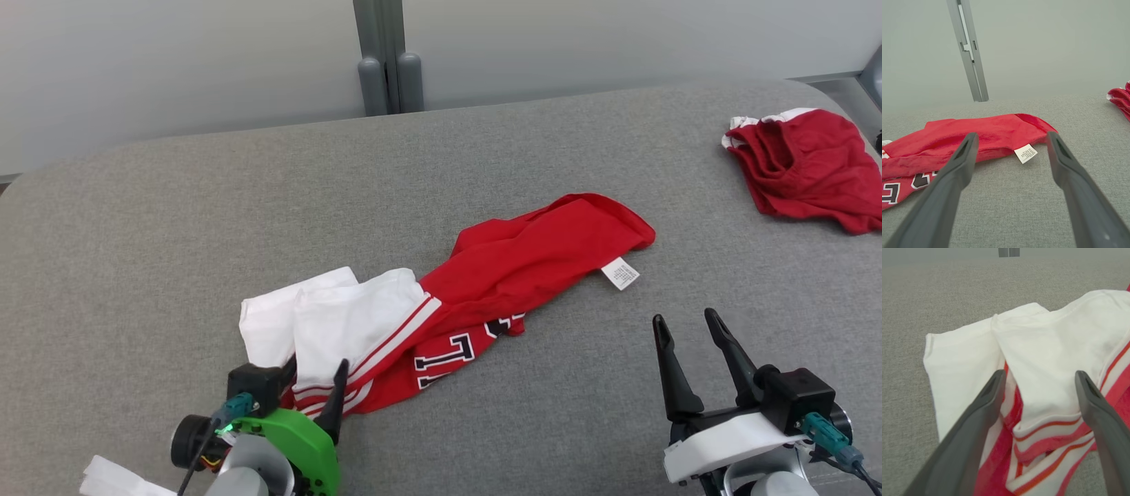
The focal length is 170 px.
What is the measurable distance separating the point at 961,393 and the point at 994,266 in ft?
0.784

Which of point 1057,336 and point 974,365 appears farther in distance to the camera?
point 974,365

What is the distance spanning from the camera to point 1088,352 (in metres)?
0.110

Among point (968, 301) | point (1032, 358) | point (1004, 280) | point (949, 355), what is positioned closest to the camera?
point (1032, 358)

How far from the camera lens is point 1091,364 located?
107 millimetres

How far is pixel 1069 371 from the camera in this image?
10.7 centimetres

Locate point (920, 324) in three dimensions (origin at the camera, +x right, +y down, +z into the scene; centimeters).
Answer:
(-9.1, -5.1, 19.5)

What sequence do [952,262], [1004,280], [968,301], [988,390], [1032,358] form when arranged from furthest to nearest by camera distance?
[952,262]
[1004,280]
[968,301]
[1032,358]
[988,390]

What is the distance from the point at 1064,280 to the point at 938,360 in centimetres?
21.2

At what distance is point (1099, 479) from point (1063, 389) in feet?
0.233

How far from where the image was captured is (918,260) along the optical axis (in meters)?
0.565

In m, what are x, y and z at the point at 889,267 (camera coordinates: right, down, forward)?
(-0.194, -0.175, 0.301)

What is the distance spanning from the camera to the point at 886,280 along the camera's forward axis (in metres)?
0.269

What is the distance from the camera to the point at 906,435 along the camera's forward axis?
0.132m

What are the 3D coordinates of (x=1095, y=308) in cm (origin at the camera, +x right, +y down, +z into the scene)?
(7.3, -5.2, 12.6)

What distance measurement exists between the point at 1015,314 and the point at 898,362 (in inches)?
4.71

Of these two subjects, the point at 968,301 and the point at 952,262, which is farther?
the point at 952,262

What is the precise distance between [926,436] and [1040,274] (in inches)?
10.29

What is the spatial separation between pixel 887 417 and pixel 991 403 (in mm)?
101

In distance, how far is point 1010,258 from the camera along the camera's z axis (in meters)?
0.295

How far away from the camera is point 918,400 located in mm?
145

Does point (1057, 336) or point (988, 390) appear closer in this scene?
point (988, 390)

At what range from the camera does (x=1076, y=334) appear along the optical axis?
12.2 cm
